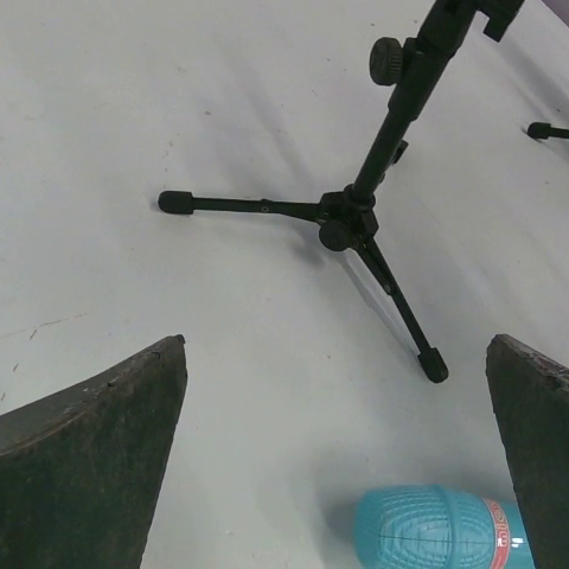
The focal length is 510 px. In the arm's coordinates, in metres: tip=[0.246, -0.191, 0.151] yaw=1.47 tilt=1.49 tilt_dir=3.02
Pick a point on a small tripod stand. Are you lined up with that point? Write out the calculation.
Small tripod stand: at (409, 65)
Going straight down, the gripper lands at: (251, 479)
Error right in the image ~ 0.036 m
Error up in the image ~ 0.159 m
Image right, in the arm's axes = (cos(yaw), sin(yaw)) = (cos(1.47), sin(1.47)) = (0.101, 0.995)
Image up, in the arm's axes = (-sin(yaw), cos(yaw)) = (-0.995, 0.101)
Move = error right * image right + error up * image up = 0.036 * (0.101, 0.995) + 0.159 * (-0.995, 0.101) = (-0.155, 0.052) m
Goal = tip + move = (0.246, -0.191) + (-0.155, 0.052) = (0.091, -0.139) m
Distance to move = sqrt((-0.155)**2 + 0.052**2) = 0.163 m
Lined up (within 0.02 m)? 0.163 >= 0.02, so no
